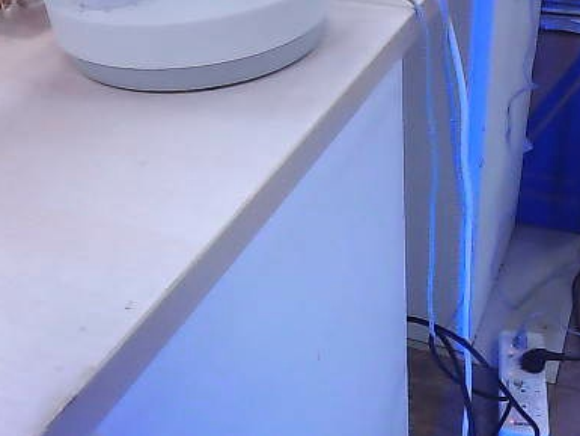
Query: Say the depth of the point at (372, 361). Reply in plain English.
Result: I'd say 26.8 inches.
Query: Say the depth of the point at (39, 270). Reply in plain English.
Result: I'd say 13.4 inches.
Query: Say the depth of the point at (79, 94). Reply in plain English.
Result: I'd say 19.6 inches.
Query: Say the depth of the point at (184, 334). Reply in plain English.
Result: I'd say 13.8 inches.
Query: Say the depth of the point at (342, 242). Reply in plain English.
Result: I'd say 21.4 inches.
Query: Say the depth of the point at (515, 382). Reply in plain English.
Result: I'd say 45.4 inches.
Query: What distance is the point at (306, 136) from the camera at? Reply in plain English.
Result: About 16.6 inches from the camera.
